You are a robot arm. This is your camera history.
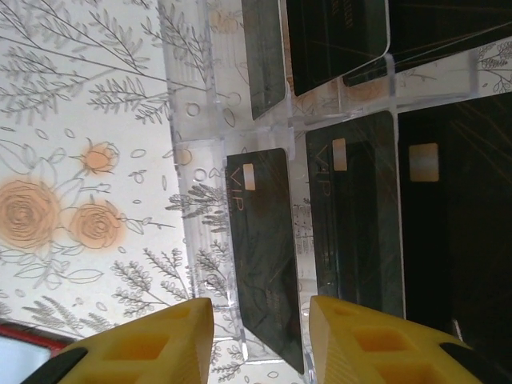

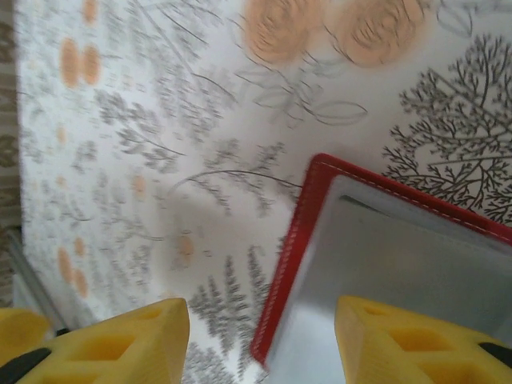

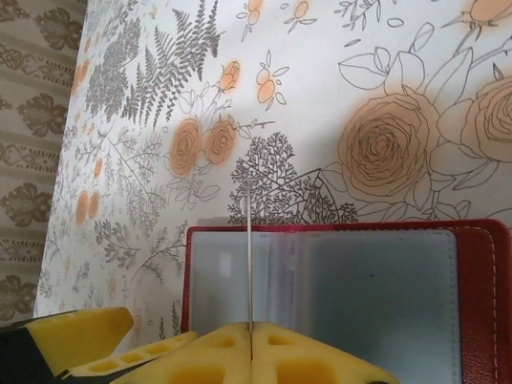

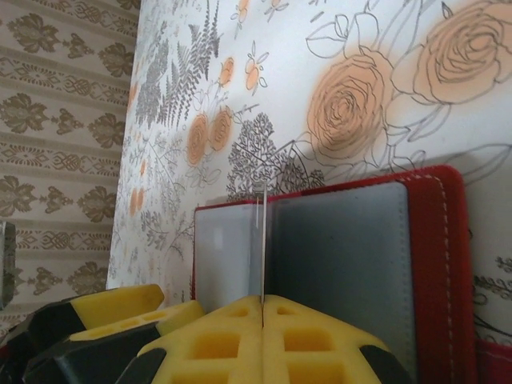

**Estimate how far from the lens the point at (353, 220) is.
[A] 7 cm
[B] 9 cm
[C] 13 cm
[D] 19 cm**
[B] 9 cm

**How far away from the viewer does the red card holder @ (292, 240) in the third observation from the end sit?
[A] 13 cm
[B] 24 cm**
[A] 13 cm

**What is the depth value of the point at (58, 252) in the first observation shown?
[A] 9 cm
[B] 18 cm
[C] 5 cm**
[B] 18 cm

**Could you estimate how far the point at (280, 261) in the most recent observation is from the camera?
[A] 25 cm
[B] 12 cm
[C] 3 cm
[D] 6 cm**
[B] 12 cm

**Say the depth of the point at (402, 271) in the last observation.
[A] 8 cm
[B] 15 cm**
[A] 8 cm

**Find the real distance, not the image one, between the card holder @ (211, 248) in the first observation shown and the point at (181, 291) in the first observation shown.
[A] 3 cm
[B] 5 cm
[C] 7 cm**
[A] 3 cm

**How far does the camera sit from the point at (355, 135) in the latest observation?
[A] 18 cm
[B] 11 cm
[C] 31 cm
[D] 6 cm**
[B] 11 cm

